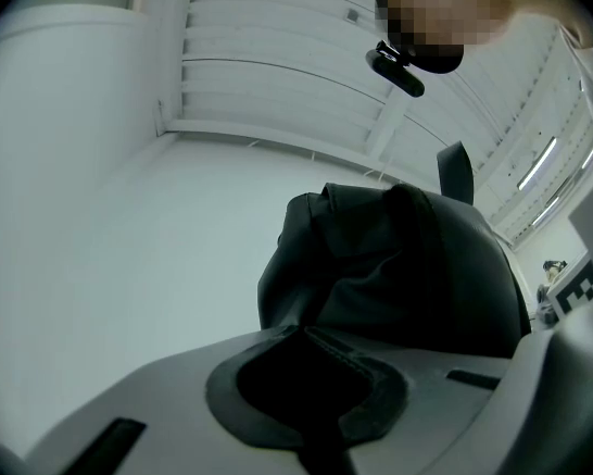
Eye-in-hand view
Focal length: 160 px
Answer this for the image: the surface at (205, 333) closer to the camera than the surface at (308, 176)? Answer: Yes
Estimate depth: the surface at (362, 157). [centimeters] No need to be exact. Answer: 136
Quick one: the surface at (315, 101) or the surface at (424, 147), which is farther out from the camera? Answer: surface at (424, 147)
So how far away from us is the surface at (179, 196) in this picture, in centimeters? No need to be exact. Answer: 76
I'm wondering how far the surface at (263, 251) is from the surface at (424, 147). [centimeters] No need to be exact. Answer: 198
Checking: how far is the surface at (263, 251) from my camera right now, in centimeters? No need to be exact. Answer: 68
